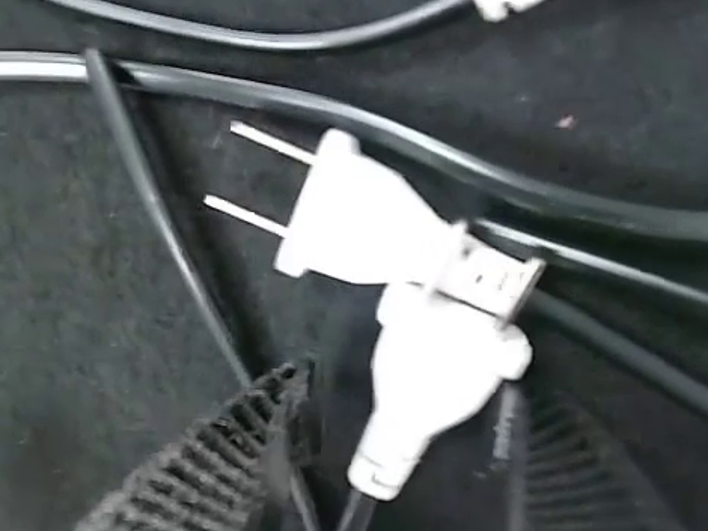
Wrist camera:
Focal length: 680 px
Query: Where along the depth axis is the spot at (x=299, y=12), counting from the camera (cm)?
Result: Approximately 11.1 cm.
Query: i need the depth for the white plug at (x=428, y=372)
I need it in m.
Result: 0.114 m from the camera.
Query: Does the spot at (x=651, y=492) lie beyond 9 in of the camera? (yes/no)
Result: no
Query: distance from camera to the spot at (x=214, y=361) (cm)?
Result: 12.9 cm, roughly.
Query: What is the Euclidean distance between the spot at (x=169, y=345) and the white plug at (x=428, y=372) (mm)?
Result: It comes to 50 mm.
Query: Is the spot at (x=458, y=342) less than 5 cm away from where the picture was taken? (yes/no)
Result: no
